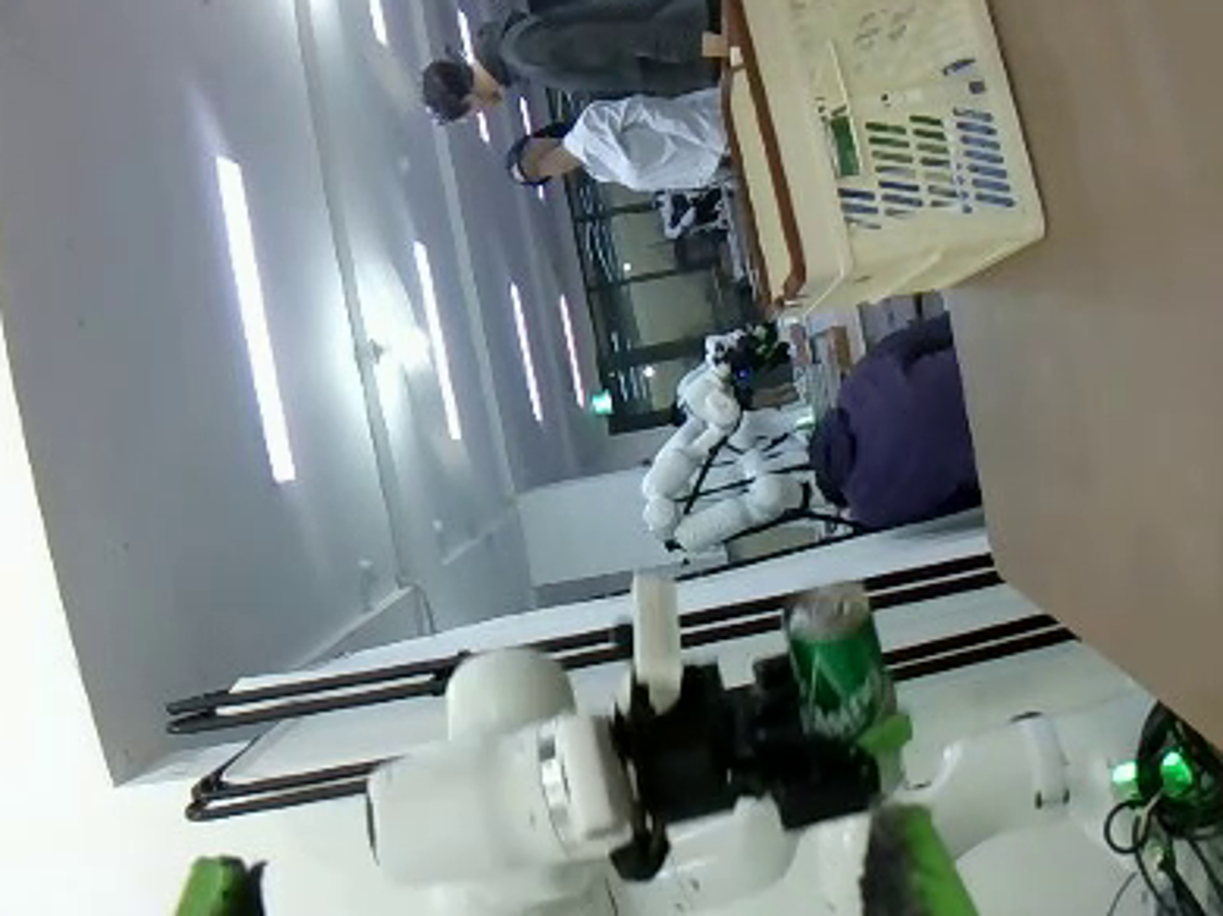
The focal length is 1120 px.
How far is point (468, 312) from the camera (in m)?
5.445
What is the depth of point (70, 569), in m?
2.405
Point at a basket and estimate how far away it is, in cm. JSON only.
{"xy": [876, 120], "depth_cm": 82.3}
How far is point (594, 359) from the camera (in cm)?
664.9
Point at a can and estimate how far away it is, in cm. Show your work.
Pixel: (826, 622)
Opposite edges: (823, 586), (855, 740)
Span in the image = √((855 − 823)² + (740 − 586)²) = 157 px
Actual span ≈ 9.1 cm
Distance from the camera = focal length × actual span / span in the image = 1120 × 9.1 / 157 = 64.9 cm
